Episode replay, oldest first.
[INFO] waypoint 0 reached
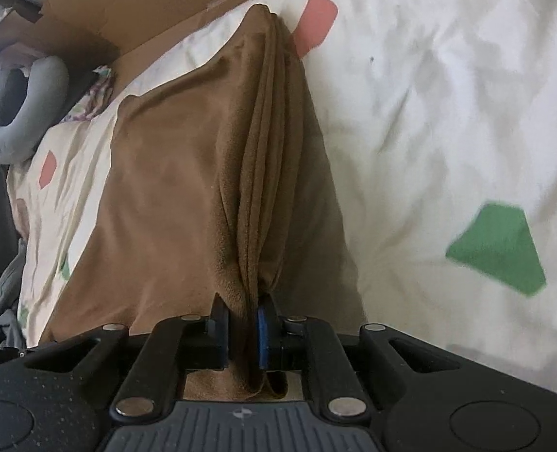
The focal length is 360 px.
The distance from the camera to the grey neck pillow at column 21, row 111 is 57.5 cm.
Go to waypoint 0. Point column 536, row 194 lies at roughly 14.6 cm from the camera.
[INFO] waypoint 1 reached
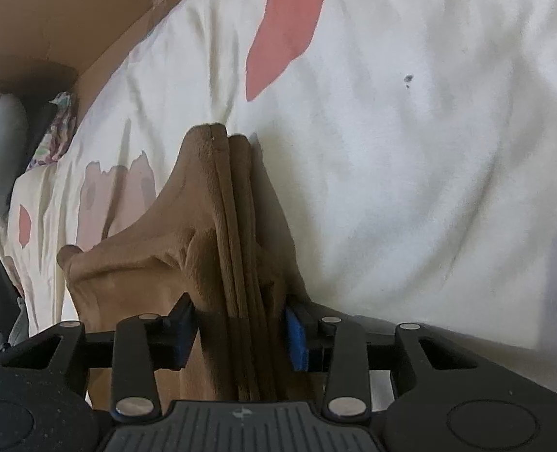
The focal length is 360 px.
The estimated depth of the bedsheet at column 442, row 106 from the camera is 10.6 cm.
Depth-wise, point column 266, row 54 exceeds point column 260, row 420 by 11.5 cm.
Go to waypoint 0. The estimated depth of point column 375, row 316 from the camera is 19.2 cm.
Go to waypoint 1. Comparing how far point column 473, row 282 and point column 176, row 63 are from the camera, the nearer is point column 473, row 282.
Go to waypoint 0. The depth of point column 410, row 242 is 19.0 cm.
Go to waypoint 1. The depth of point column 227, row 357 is 12.2 cm.
